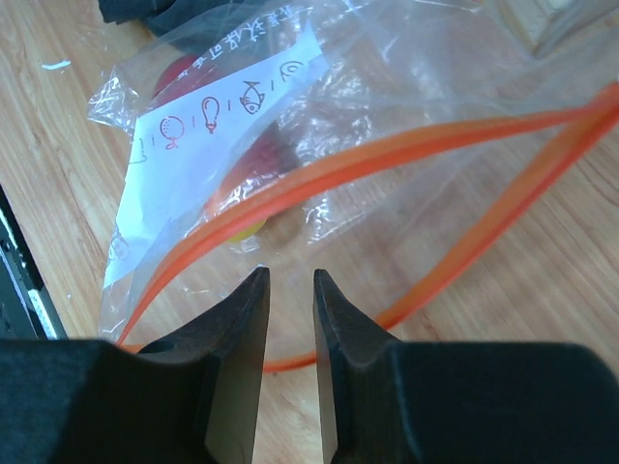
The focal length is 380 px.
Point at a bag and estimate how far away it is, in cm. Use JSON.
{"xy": [342, 94], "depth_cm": 24.4}
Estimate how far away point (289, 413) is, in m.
0.249
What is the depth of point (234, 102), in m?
0.144
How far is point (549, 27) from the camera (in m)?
0.177
